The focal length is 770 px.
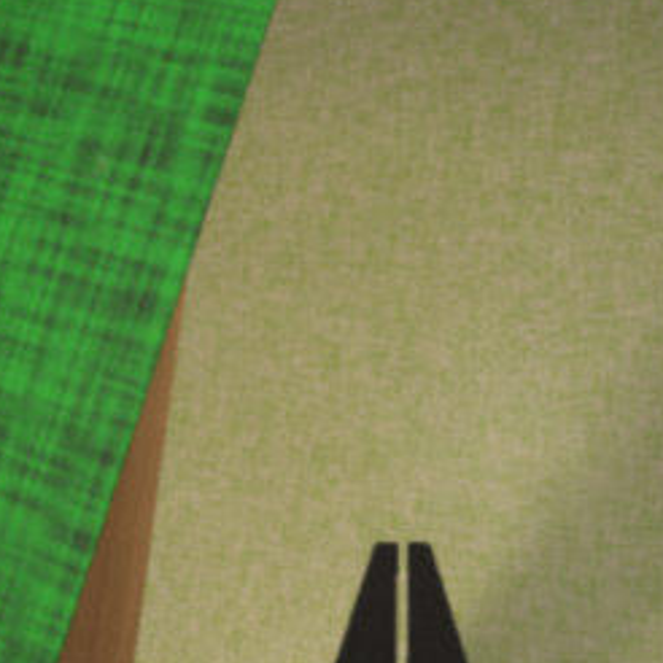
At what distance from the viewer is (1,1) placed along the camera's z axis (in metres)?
0.137

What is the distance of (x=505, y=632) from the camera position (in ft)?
2.612

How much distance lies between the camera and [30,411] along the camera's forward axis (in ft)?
0.411

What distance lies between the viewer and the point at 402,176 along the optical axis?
2.908 feet

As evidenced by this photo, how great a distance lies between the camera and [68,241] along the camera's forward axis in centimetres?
12.7

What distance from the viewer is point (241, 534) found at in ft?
2.955

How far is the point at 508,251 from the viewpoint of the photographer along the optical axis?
0.838m
